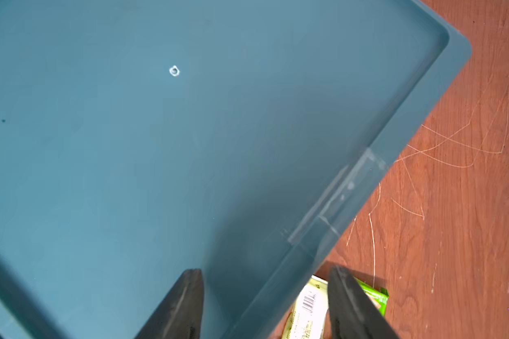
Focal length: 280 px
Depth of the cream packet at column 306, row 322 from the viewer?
Approximately 28 centimeters
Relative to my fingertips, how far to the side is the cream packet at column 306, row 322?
Right 4 centimeters
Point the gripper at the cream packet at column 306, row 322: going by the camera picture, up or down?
Down
